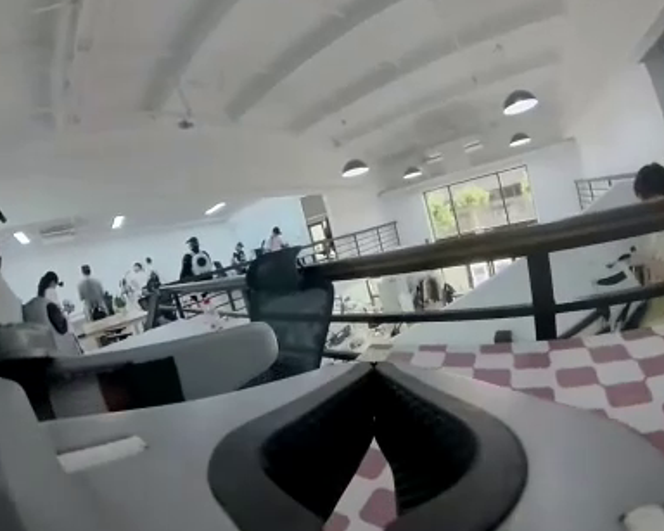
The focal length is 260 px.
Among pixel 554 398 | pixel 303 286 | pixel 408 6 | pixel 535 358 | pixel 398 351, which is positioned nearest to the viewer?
pixel 554 398

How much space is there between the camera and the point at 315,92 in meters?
3.74

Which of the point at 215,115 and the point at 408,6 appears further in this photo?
the point at 215,115

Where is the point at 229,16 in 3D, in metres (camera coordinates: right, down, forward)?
(-1.202, -2.517, 1.988)

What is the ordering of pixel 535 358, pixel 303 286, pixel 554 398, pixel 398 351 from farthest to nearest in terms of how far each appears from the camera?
pixel 303 286 → pixel 398 351 → pixel 535 358 → pixel 554 398

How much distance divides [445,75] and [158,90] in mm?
4295

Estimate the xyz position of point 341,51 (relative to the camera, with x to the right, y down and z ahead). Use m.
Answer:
(0.028, -2.863, 2.842)

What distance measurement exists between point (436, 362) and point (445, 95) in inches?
188.42

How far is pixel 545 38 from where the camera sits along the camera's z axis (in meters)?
2.17

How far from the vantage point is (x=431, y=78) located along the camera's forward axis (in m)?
3.44

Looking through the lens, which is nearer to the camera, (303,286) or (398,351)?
(398,351)

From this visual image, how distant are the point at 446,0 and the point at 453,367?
145.94 inches

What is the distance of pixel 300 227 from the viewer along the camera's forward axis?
5.47 m

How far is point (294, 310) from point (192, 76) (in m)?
3.56

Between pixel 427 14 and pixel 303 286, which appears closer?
pixel 303 286

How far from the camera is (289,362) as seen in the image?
905mm

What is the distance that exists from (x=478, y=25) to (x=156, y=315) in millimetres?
5165

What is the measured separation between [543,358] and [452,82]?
15.740ft

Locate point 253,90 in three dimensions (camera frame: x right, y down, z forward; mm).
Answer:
(-1275, -2567, 3415)

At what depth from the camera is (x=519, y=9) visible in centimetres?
185.6

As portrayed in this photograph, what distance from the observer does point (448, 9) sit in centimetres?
206.4

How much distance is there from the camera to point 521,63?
9.215 feet

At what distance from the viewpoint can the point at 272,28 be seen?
2322 millimetres
